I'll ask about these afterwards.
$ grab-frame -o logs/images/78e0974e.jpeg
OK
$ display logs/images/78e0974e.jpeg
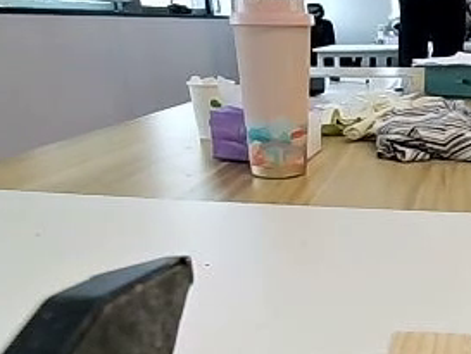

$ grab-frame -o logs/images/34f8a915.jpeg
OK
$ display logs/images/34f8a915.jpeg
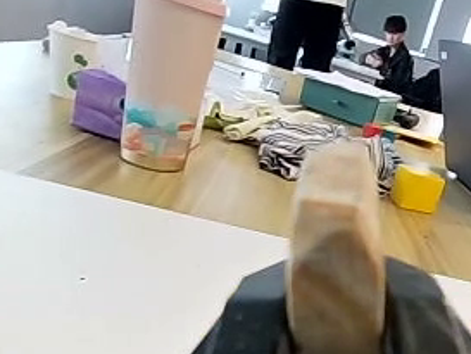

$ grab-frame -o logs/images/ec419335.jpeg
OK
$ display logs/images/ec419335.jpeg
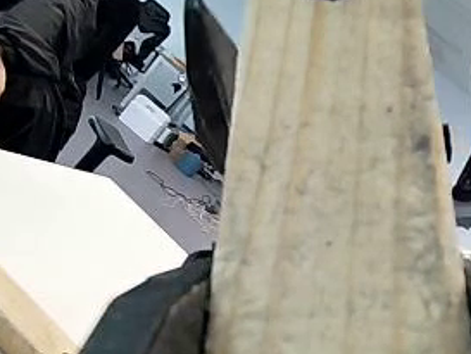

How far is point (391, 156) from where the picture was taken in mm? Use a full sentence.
The camera sees point (391, 156) at a depth of 90 mm.

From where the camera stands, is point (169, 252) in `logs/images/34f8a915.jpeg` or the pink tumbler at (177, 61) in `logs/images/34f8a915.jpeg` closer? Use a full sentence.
Comparing point (169, 252) in `logs/images/34f8a915.jpeg` and the pink tumbler at (177, 61) in `logs/images/34f8a915.jpeg`, the smaller distance from the camera belongs to point (169, 252) in `logs/images/34f8a915.jpeg`.

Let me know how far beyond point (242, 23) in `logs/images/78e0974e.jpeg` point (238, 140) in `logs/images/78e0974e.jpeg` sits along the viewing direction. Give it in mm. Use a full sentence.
With point (242, 23) in `logs/images/78e0974e.jpeg` set to zero depth, point (238, 140) in `logs/images/78e0974e.jpeg` sits at 103 mm.

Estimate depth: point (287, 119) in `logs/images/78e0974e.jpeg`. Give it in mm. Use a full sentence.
The scene depth at point (287, 119) in `logs/images/78e0974e.jpeg` is 541 mm.

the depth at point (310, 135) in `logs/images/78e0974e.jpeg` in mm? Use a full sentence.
Point (310, 135) in `logs/images/78e0974e.jpeg` sits 615 mm from the camera.

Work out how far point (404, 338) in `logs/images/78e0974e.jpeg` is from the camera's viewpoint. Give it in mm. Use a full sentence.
Point (404, 338) in `logs/images/78e0974e.jpeg` is at a depth of 204 mm.

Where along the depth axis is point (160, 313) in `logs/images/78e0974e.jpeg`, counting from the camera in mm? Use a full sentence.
The range from the camera to point (160, 313) in `logs/images/78e0974e.jpeg` is 86 mm.

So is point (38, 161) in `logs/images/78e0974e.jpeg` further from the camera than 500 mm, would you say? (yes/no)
yes

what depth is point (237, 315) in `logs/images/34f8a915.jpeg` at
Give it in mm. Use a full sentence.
Looking through the camera, point (237, 315) in `logs/images/34f8a915.jpeg` is about 71 mm away.

